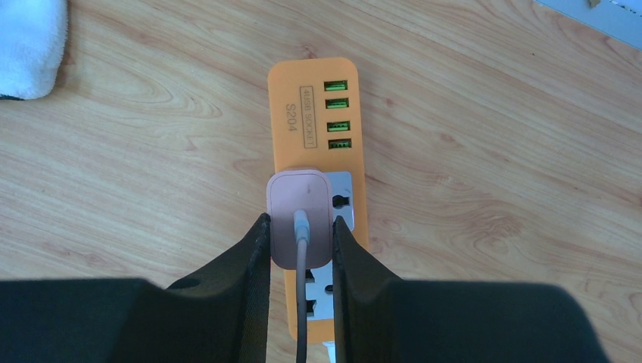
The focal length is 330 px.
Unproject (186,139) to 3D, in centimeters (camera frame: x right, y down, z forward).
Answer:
(-8.2, -2.5, 20.4)

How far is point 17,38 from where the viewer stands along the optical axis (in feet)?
0.581

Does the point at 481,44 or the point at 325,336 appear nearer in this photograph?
the point at 325,336

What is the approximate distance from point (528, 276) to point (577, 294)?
0.124ft

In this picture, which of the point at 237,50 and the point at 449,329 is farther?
the point at 237,50

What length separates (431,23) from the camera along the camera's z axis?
0.204 metres

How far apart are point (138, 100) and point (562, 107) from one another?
0.893 feet

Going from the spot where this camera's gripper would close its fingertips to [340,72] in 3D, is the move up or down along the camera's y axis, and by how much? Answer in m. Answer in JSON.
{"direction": "up", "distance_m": 0.076}

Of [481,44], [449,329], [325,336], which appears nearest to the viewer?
[449,329]

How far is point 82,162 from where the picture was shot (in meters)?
0.202

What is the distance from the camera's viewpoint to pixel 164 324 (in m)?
0.046

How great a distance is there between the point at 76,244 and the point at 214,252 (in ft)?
0.288

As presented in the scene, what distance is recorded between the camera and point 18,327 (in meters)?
0.032

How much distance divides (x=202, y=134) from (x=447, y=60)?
16.2 cm

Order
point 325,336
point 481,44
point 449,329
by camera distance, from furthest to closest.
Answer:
point 481,44 → point 325,336 → point 449,329

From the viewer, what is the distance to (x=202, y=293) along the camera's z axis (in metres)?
0.062

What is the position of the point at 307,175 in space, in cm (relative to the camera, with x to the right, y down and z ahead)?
(-0.4, -0.2, 13.7)

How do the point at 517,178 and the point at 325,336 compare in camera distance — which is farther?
the point at 517,178

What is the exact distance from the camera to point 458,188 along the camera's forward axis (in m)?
0.213

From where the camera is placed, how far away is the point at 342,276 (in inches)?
3.21

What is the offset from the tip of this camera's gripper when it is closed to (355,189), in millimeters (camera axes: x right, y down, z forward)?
(26, -14, 31)

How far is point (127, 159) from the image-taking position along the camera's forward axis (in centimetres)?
20.3

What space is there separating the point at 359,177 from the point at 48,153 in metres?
0.192

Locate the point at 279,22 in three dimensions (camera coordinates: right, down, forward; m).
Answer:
(-0.024, -0.097, 0.200)

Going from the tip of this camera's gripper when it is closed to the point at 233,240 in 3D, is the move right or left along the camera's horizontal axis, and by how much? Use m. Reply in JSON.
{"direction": "left", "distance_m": 0.049}

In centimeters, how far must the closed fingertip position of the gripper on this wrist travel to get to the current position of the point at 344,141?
5.3
